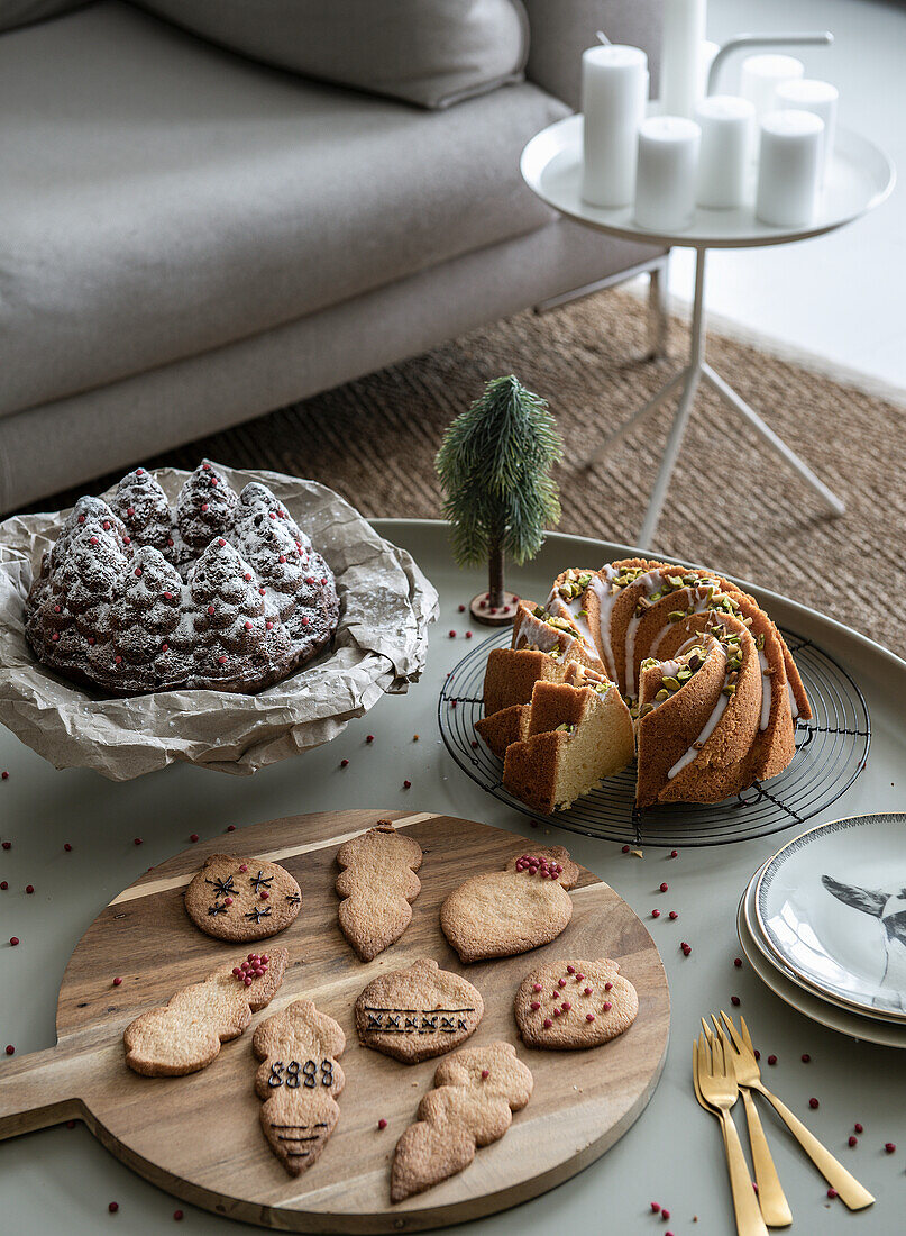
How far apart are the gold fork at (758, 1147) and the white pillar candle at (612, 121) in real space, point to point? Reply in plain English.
Straight-line distance, the gold fork at (758, 1147) to the white pillar candle at (612, 121): 1.1 m.
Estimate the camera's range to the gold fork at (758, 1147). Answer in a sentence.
The z-distance from the camera to the gold fork at (758, 1147) is 1.1 m.
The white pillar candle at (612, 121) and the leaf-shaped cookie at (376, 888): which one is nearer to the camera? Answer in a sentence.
In the comparison between the white pillar candle at (612, 121) and the leaf-shaped cookie at (376, 888), the closer to the camera is the leaf-shaped cookie.
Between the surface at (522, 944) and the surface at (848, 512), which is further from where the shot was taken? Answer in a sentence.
Of the two, the surface at (848, 512) and the surface at (522, 944), the farther is the surface at (848, 512).
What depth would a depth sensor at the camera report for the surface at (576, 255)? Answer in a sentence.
The distance from the camera to the surface at (576, 255) is 2.3 m.
